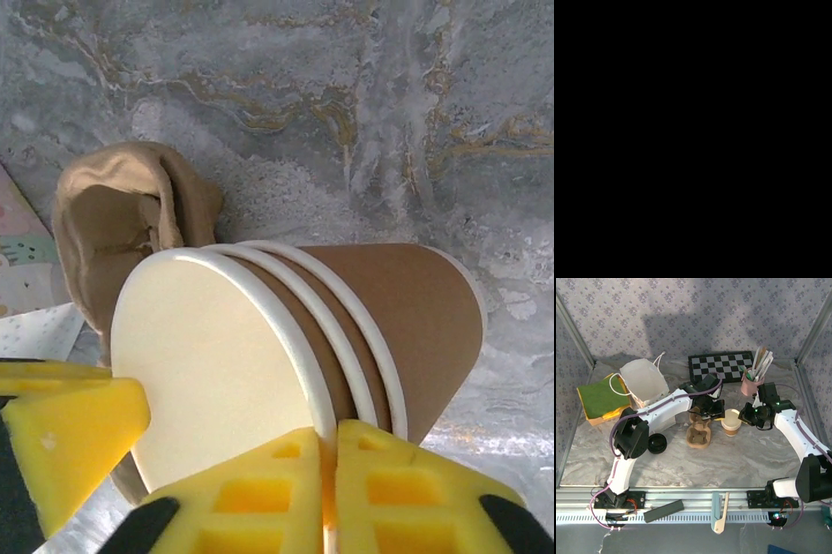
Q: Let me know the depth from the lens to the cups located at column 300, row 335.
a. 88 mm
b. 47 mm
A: a
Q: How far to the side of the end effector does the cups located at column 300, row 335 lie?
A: left: 5 mm
